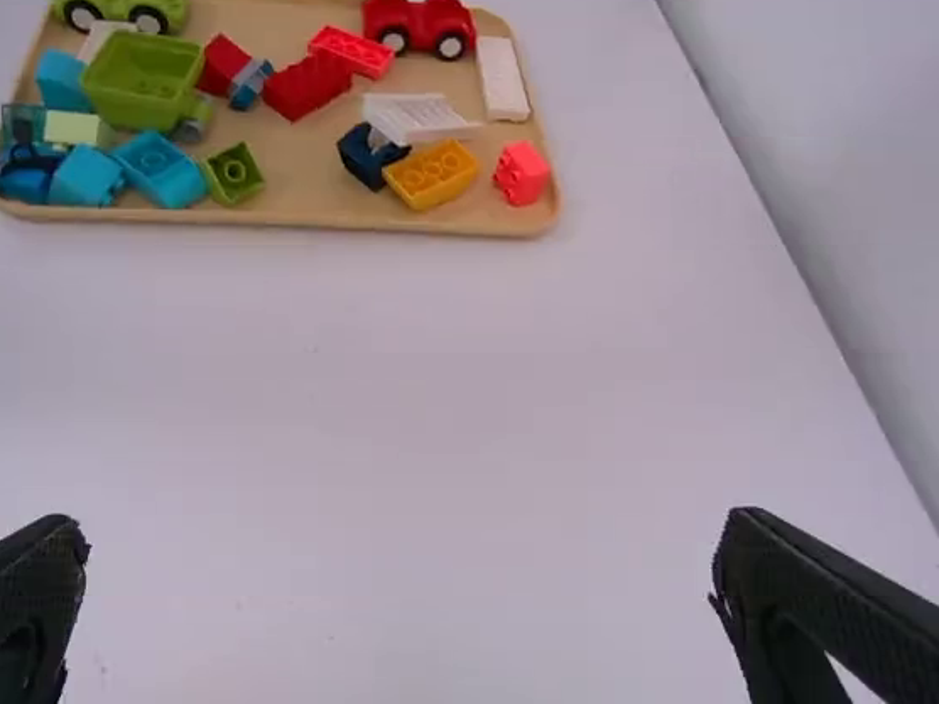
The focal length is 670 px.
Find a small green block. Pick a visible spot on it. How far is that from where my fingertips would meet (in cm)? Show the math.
Where the fingertips would meet: pixel (405, 549), depth ≈ 9.5 cm
Small green block: pixel (235, 179), depth ≈ 42.3 cm
Ahead = object depth − fingertip depth = 42.3 − 9.5 = 32.8 cm
Right of the fingertips ≈ -10.6 cm
Down from the fingertips ≈ -11.6 cm
Straight-line distance = √(ahead² + right² + down²) = √(32.8² + (-10.6)² + (-11.6)²) = 36.4 cm
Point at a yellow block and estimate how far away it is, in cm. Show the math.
Pixel: (434, 176)
Opposite edges: (423, 150), (444, 202)
Size in the image = √((444 − 423)² + (202 − 150)²) = 56 px
Actual size ≈ 3.9 cm
Depth = focal length × actual size ÷ size in the image = 670 × 3.9 ÷ 56 = 46.7 cm
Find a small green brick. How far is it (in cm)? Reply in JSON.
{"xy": [66, 129], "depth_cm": 40.8}
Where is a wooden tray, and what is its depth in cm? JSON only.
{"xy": [269, 21], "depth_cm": 55.6}
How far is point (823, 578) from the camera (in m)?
0.072
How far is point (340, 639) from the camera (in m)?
0.299
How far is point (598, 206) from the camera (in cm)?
49.0
